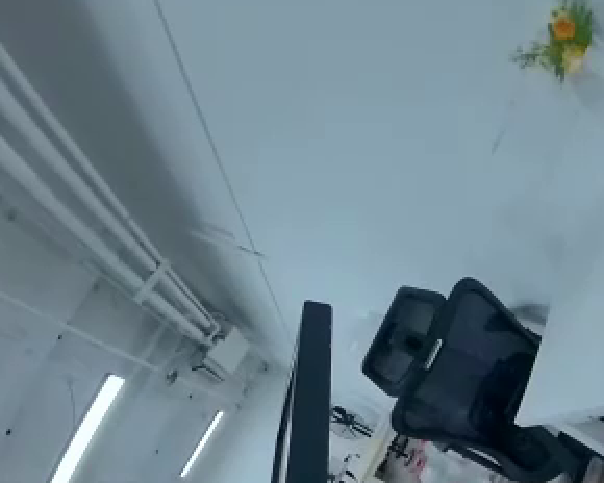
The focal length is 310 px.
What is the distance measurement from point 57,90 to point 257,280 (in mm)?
1899

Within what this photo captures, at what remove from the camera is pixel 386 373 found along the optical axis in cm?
85.7

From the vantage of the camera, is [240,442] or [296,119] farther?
[240,442]

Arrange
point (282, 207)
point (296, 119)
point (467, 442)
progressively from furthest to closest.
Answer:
point (282, 207)
point (296, 119)
point (467, 442)

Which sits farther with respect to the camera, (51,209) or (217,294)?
(217,294)

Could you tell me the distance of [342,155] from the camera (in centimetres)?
111.0

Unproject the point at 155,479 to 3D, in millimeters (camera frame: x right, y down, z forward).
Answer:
(-2581, 3886, 3917)

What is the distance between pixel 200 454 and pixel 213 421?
2.705 ft

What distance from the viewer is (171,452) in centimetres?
415.3

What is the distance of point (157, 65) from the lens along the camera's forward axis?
1165 mm

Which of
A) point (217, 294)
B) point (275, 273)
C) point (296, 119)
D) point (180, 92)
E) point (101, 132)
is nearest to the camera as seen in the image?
point (296, 119)

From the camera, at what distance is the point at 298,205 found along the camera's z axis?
1486 millimetres

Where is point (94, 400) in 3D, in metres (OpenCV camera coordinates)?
(-1.697, 1.171, 1.984)

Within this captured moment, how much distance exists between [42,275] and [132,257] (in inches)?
39.93

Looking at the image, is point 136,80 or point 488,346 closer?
point 488,346

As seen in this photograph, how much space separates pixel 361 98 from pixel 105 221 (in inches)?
58.00

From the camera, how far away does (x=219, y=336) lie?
11.964 feet

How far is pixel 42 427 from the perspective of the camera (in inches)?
84.50

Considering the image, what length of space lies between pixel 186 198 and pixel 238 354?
2797 mm

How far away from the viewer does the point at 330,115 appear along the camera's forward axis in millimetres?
1009

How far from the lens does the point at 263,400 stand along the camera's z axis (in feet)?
16.145

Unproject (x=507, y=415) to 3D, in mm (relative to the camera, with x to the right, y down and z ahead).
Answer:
(664, 501, 773)

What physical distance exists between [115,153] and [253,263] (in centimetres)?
120.4
